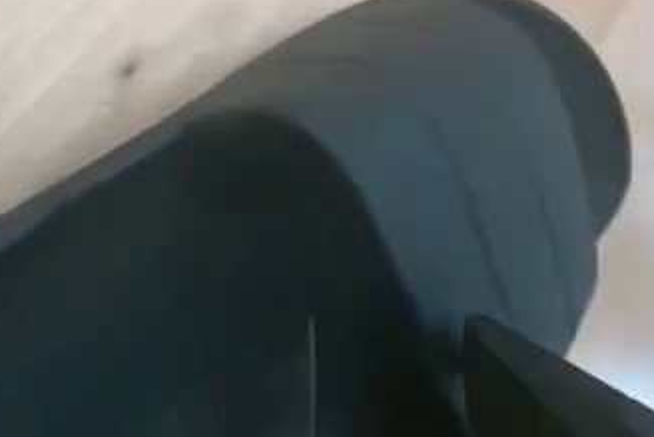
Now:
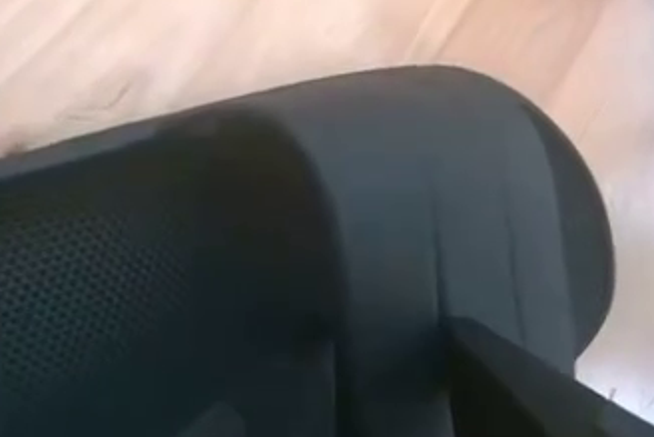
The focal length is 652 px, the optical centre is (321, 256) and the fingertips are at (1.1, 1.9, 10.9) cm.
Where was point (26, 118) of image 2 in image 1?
[142, 39]
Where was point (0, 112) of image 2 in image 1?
[122, 33]
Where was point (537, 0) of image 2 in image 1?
out of view
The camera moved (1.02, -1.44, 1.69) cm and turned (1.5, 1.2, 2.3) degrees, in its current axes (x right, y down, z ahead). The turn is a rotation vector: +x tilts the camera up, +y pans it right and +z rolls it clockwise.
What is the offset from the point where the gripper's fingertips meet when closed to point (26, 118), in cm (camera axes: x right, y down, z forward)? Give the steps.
In image 1: (142, 39)
Lens distortion: small
With the camera's turn undone = (142, 39) rotated by (-1.5, -1.2, -2.3) degrees = (121, 64)
Shift in x = 121 - 26 = 95 px
Pixels from centre = 121 - 321 = -200 px
Depth = (focal length * move right - pixels from centre * move ahead) / shift = (652 * 1.02 - (-200) * 1.69) / 95 = (665.04 - (-338)) / 95 = 1003.04 / 95 = 10.6 cm
Right of the camera = (x - centre x) * depth / focal length = (26 - 321) * 10.6 / 652 = -4.8 cm
Down from the camera = (y - centre y) * depth / focal length = (118 - 256) * 10.6 / 652 = -2.2 cm
From the fingertips = (right, down, depth) - fingertips = (-4.8, -2.2, 10.6) - (1.1, 1.9, 10.9) = (-5.9, -4.1, -0.3) cm
Would the fingertips close on that exact spot? no
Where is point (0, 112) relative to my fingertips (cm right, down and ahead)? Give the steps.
In image 1: (122, 33)
Lens distortion: small
With the camera's turn undone = (122, 33) rotated by (-1.5, -1.2, -2.3) degrees = (100, 59)
Shift in x = 100 - 0 = 100 px
Pixels from centre = 100 - 321 = -221 px
Depth = (focal length * move right - pixels from centre * move ahead) / shift = (652 * 1.02 - (-221) * 1.69) / 100 = (665.04 - (-373.49)) / 100 = 1038.53 / 100 = 10.4 cm
Right of the camera = (x - centre x) * depth / focal length = (0 - 321) * 10.4 / 652 = -5.1 cm
Down from the camera = (y - centre y) * depth / focal length = (112 - 256) * 10.4 / 652 = -2.3 cm
From the fingertips = (right, down, depth) - fingertips = (-5.1, -2.3, 10.4) - (1.1, 1.9, 10.9) = (-6.2, -4.2, -0.5) cm
Would the fingertips close on that exact spot? no
